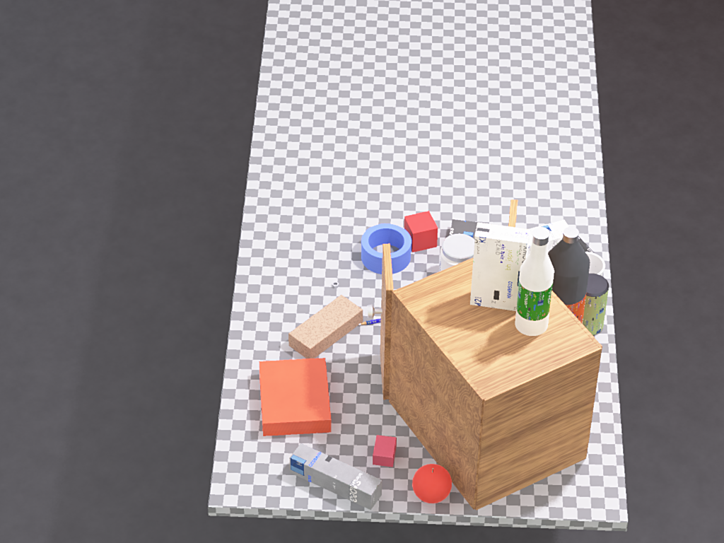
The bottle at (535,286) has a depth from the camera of 3.47m.
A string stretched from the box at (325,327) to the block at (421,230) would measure 0.33m.
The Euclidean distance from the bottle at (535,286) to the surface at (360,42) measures 1.35m.
